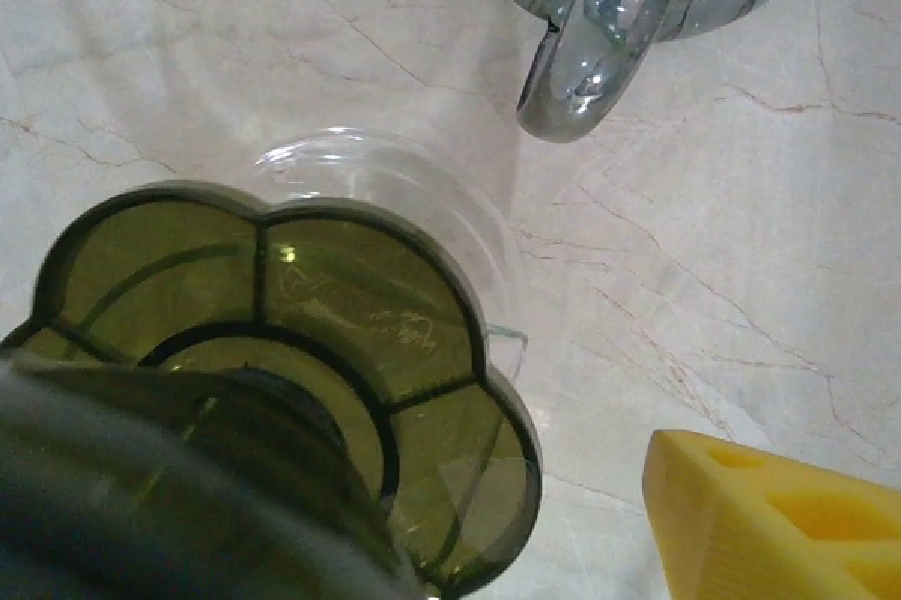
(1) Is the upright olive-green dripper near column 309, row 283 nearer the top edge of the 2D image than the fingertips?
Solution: Yes.
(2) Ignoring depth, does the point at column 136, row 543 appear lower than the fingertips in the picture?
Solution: Yes.
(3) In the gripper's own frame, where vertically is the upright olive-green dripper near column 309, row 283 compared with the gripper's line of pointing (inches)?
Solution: Up: 1.0 inches.
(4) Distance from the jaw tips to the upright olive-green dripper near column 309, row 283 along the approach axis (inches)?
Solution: 0.5 inches.
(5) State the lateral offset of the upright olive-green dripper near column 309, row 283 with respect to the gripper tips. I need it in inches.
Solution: Left: 0.8 inches.
